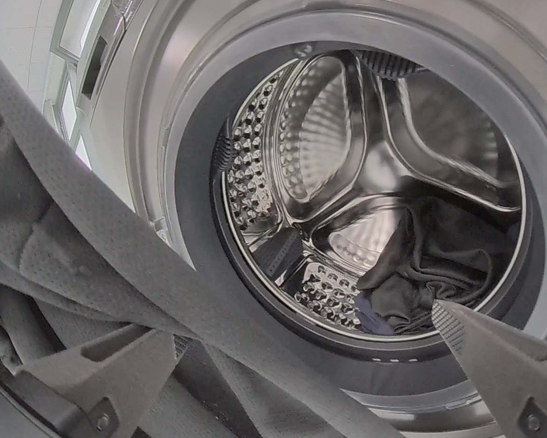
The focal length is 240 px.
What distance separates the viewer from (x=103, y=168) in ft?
1.075

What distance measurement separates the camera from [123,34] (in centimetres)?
17.7

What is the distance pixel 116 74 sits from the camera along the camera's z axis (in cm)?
21.0

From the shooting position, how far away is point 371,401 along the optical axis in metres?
0.192

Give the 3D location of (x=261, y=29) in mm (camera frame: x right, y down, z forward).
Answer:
(-10, -100, 108)

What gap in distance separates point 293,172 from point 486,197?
1.206 feet

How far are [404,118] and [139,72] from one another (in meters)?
0.350

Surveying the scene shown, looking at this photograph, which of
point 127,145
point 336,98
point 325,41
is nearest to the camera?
point 325,41

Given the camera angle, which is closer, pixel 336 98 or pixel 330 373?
pixel 330 373

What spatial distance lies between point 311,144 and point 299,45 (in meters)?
0.355

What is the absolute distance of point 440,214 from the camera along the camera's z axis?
0.817 ft

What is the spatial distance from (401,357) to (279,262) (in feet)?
0.839

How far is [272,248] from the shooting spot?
454mm

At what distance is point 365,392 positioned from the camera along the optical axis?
19.9 cm

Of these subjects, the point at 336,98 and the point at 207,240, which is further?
the point at 336,98

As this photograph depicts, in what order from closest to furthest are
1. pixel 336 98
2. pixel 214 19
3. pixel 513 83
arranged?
pixel 513 83
pixel 214 19
pixel 336 98

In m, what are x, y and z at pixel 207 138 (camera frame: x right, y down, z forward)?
(-0.061, -0.071, 0.212)

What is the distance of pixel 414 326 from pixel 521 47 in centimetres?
26.5

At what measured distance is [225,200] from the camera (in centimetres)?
29.9

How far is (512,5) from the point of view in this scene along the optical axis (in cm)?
4.3

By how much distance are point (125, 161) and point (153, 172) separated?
0.059 m

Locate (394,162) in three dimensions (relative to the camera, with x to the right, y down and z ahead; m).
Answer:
(0.188, -0.086, 0.343)

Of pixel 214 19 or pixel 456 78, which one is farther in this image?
pixel 214 19
